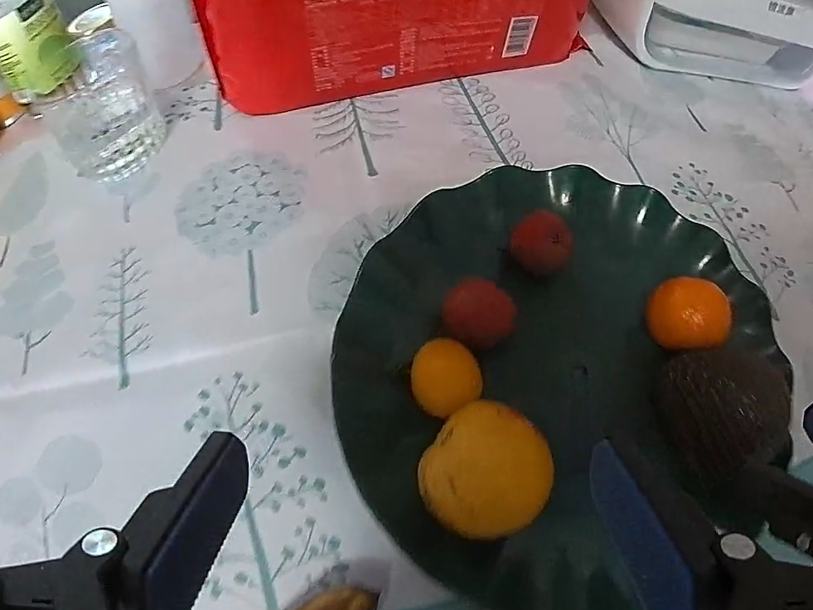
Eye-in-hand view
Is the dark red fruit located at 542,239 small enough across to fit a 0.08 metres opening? yep
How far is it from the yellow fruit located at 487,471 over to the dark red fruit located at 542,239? The vector from the yellow fruit located at 487,471 to the dark red fruit located at 542,239 has a length of 0.126 metres.
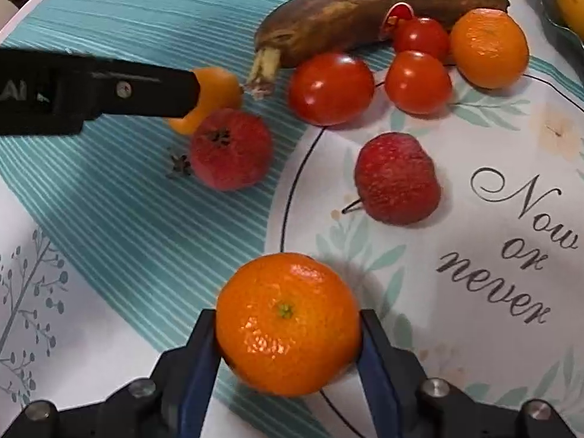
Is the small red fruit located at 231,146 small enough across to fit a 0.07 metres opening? yep
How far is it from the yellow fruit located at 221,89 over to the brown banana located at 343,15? The vector from the yellow fruit located at 221,89 to the brown banana located at 343,15 has a length of 0.065 metres.
